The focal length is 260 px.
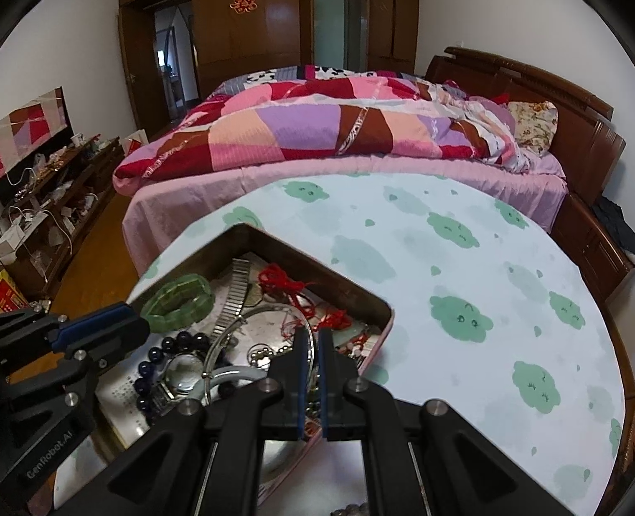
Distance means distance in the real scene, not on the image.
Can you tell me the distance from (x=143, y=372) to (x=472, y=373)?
0.25 meters

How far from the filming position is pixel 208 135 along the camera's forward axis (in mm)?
671

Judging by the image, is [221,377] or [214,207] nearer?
[221,377]

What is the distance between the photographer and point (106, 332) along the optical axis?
9.2cm

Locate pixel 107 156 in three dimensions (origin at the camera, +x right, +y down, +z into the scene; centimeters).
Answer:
(-165.1, -83.6, 140.6)

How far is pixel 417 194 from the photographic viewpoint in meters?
0.32

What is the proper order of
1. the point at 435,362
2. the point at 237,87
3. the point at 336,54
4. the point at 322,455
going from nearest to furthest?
1. the point at 322,455
2. the point at 435,362
3. the point at 237,87
4. the point at 336,54

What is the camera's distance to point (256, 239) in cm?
21.4

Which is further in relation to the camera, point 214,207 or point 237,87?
point 237,87

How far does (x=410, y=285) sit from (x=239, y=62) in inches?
125.53

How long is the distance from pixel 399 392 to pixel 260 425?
0.435ft

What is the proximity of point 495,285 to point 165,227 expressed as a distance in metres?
0.82

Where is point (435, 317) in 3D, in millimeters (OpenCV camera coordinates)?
(103, 50, 200)

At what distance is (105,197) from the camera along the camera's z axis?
1.43 meters

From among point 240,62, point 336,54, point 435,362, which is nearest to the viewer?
point 435,362

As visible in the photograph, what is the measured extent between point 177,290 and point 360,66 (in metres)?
3.32

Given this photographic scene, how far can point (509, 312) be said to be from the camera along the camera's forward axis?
7.76 inches

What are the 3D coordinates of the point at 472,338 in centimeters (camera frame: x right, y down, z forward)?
(13.4, 6.8, 18.4)

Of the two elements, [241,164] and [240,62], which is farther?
[240,62]

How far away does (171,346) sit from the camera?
6.20 inches

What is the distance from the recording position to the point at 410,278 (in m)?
0.23

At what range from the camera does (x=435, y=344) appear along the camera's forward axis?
0.18 m

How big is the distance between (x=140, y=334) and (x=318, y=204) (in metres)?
0.24
